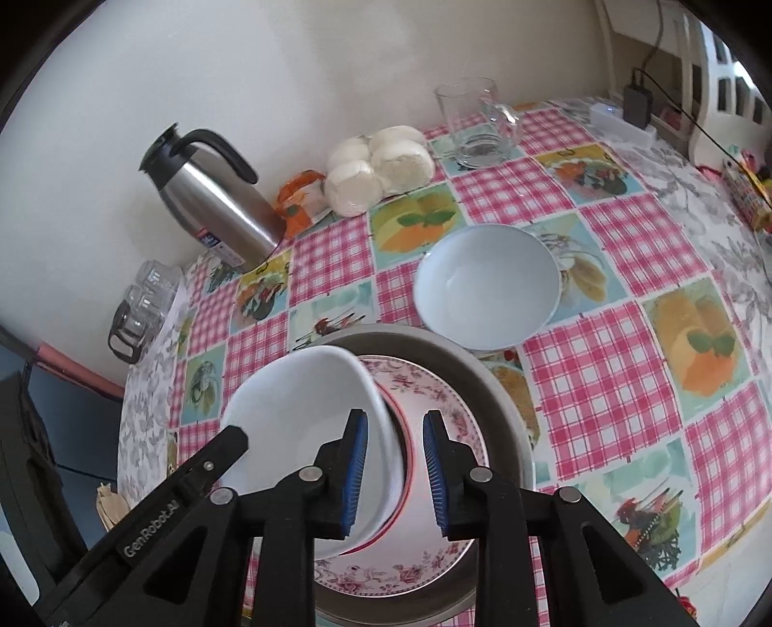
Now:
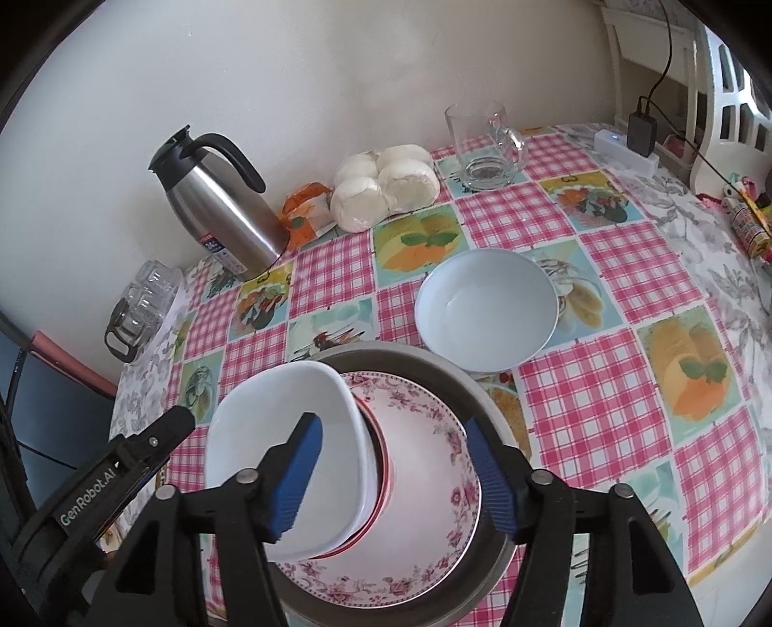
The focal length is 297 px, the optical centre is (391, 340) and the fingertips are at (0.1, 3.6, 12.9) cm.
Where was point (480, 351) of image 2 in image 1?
[483, 329]
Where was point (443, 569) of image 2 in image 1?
[453, 555]
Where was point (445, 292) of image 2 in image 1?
[444, 271]
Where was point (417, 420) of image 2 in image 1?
[420, 402]
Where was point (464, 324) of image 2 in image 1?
[466, 301]
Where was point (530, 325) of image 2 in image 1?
[532, 300]
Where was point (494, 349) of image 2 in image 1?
[497, 326]
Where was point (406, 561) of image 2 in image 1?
[415, 548]
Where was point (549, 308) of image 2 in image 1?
[551, 283]
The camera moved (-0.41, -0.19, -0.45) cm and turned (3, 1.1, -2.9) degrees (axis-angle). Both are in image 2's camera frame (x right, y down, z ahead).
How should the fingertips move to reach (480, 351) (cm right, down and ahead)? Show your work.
Same point in image 1: (483, 329)
Lens distortion: small
Without the rotation = (483, 329) rotated by (-3, -1.1, 2.9) degrees = (477, 349)
Parallax in x = 477 − 480 = -3 px, too small to triangulate
Depth by eye ≈ 22.9 cm
Right of the camera ≈ 7.1 cm
Down from the camera ≈ 0.9 cm
From the fingertips = (right, down, depth) − fingertips = (7.1, 0.9, 22.9) − (0.1, 3.6, 12.9) = (7.0, -2.7, 10.0) cm
Between the fingers? no
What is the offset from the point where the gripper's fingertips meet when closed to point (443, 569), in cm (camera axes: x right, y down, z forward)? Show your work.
Same point in image 1: (453, 555)
Lens distortion: too large to triangulate
Depth by eye ≈ 14.0 cm
Right of the camera ≈ 3.2 cm
Down from the camera ≈ 14.1 cm
From the fingertips = (right, down, depth) − fingertips = (3.2, 14.1, 14.0) − (0.1, 3.6, 12.9) = (3.1, 10.5, 1.1) cm
Between the fingers? no
